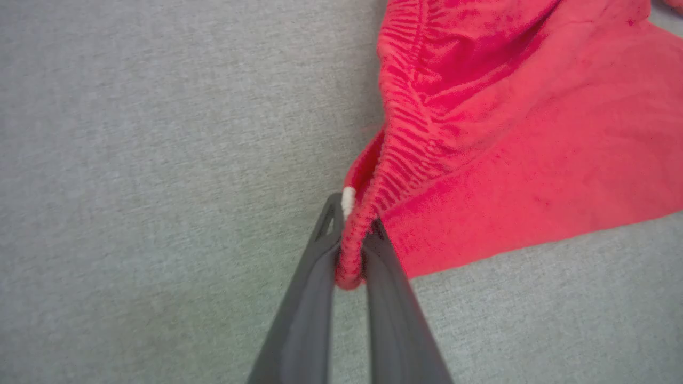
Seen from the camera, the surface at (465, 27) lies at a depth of 0.137 m.
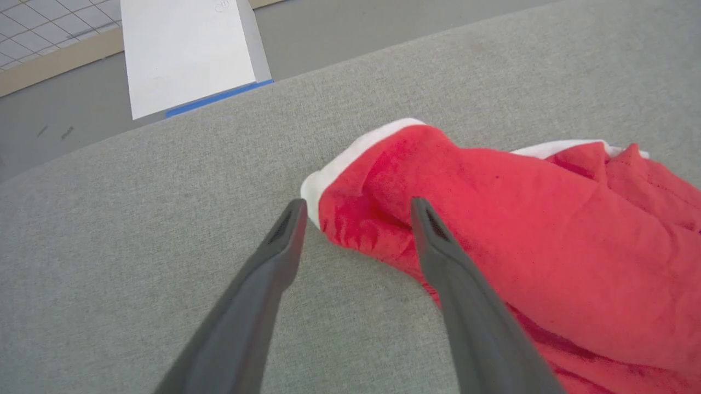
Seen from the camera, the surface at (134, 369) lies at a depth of 0.164 m.
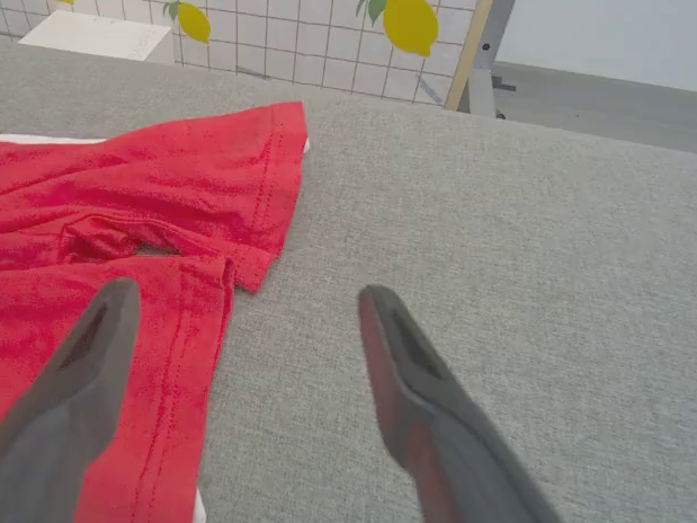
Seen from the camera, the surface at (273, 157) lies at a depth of 0.274 m.
